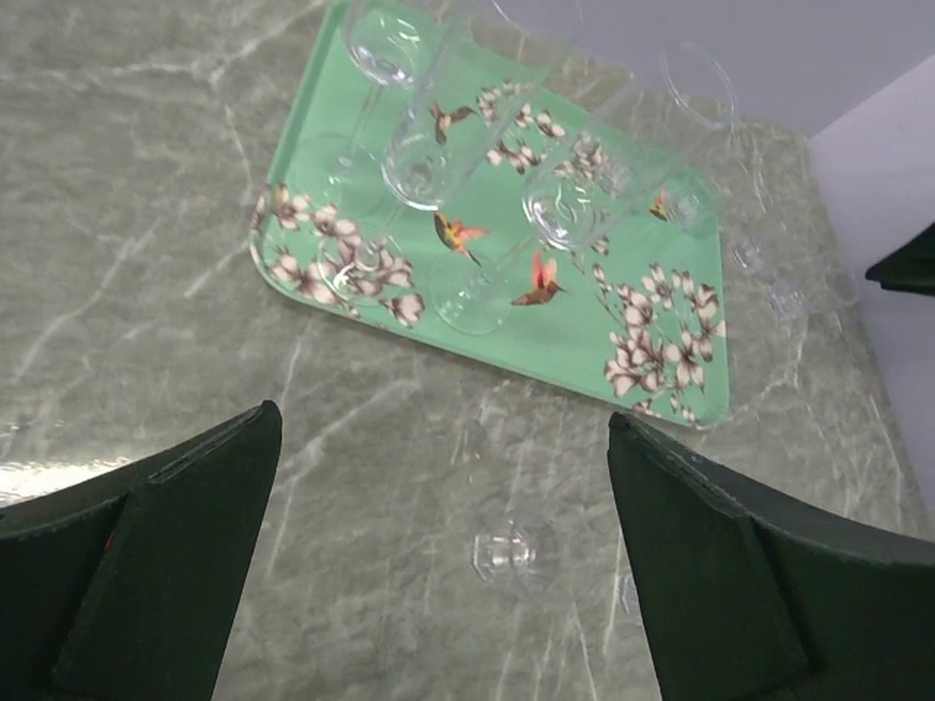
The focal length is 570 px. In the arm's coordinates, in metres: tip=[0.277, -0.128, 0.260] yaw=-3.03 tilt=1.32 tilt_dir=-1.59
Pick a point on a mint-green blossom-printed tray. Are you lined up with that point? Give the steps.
Mint-green blossom-printed tray: at (628, 336)
Where the gripper would land if lowered vertically: (274, 522)
Offset right in the image ≈ 0.292 m
Offset up in the image ≈ 0.184 m
Image right, in the arm's axes = (cos(yaw), sin(yaw)) = (cos(-3.03), sin(-3.03)) = (-0.994, -0.111)
Image up, in the arm's axes = (-sin(yaw), cos(yaw)) = (0.111, -0.994)
Move = offset right × image right + offset up × image up = 0.292 × (-0.994, -0.111) + 0.184 × (0.111, -0.994) = (-0.270, -0.215) m
Goal = tip + move = (0.277, -0.128) + (-0.270, -0.215) = (0.007, -0.343) m
Distance to move = √((-0.270)² + (-0.215)²) = 0.345 m
Lined up (within 0.02 m)? 0.345 ≥ 0.02, so no
